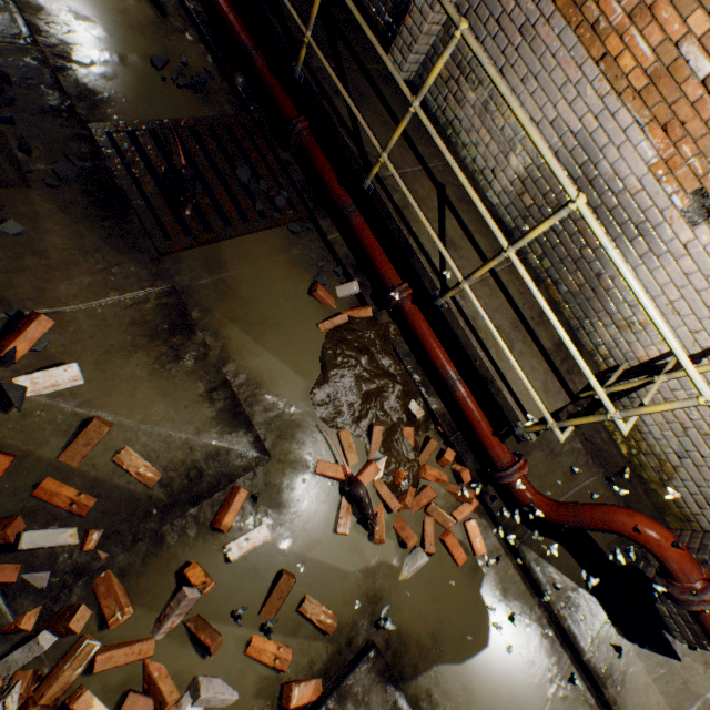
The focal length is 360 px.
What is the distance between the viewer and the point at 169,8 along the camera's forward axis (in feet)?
13.5

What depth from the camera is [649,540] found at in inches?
102

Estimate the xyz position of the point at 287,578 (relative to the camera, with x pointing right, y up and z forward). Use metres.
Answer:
(-0.51, -1.68, 2.68)

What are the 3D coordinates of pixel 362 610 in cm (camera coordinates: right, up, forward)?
(6, -211, 292)

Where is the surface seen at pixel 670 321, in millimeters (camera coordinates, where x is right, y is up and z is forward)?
(2735, 293, 3076)

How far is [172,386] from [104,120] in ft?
8.87

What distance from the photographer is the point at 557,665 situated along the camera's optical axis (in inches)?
139

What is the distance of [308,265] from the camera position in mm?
3795

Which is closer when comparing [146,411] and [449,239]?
[146,411]

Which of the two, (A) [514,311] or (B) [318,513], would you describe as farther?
(A) [514,311]

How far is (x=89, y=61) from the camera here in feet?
11.4

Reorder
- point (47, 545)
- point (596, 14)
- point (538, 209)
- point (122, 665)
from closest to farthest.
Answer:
point (47, 545), point (122, 665), point (596, 14), point (538, 209)

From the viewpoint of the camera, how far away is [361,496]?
2973mm

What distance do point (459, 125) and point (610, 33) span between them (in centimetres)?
138

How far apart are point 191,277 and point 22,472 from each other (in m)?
1.84

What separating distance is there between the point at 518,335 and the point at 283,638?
3165 mm

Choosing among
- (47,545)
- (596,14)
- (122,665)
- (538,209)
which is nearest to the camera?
(47,545)

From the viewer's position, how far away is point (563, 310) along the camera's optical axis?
3.74 m

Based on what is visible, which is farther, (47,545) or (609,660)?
(609,660)

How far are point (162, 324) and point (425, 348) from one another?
7.72 ft

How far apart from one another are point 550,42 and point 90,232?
4045 mm

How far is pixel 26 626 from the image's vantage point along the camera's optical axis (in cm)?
203

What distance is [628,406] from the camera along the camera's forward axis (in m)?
3.63
